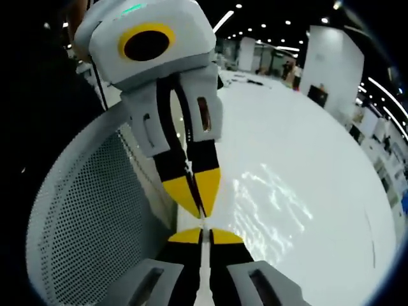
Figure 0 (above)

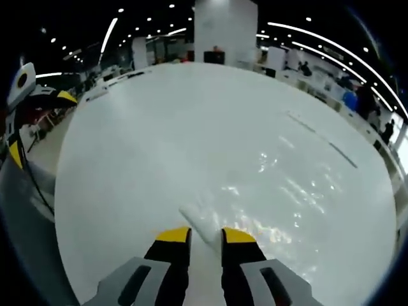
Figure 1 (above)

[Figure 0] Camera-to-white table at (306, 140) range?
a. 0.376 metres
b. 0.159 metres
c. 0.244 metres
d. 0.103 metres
a
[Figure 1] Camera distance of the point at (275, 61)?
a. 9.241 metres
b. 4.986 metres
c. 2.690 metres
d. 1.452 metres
d
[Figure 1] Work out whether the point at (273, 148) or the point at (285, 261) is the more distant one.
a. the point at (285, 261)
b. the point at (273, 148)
b
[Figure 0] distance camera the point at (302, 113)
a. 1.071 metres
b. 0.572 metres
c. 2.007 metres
b
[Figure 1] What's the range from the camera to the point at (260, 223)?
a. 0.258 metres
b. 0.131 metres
b
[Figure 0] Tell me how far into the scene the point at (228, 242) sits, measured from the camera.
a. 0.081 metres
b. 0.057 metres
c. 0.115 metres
a
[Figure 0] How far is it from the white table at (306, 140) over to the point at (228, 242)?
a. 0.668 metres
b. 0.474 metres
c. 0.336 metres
b
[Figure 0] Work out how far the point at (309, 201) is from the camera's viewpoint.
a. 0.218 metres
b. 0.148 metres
a
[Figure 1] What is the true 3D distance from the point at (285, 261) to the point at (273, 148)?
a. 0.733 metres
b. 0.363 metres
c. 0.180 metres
c
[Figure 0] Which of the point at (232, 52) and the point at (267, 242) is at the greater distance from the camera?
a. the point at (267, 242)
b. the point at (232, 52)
b
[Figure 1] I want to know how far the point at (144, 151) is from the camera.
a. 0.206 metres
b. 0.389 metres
a
